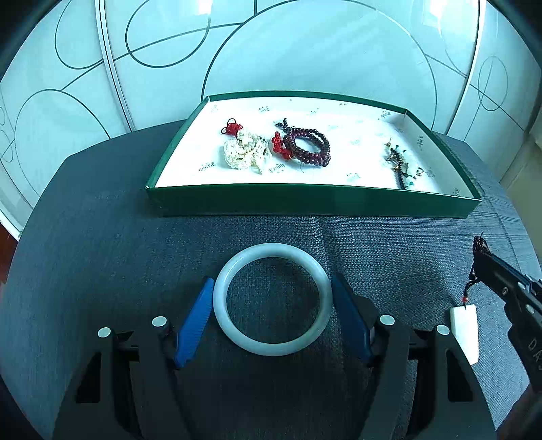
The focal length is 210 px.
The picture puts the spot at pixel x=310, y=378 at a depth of 98mm.
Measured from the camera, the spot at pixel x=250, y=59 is 250mm away.
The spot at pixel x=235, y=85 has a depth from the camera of 286mm.
